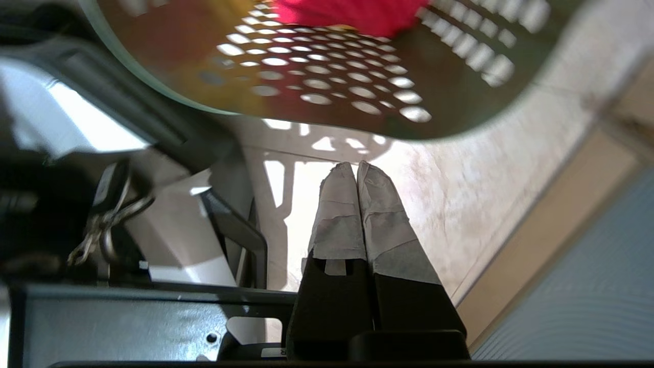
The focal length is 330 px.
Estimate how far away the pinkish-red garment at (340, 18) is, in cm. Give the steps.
Physical size ≈ 15.7 cm
Edges: (278, 18), (416, 18)
Apparent size = 416 − 278 = 138 px
Depth = focal length × physical size ÷ apparent size = 330 × 15.7 ÷ 138 = 37.5 cm
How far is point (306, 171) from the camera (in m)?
0.600
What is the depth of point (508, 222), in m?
0.699
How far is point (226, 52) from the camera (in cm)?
28.1
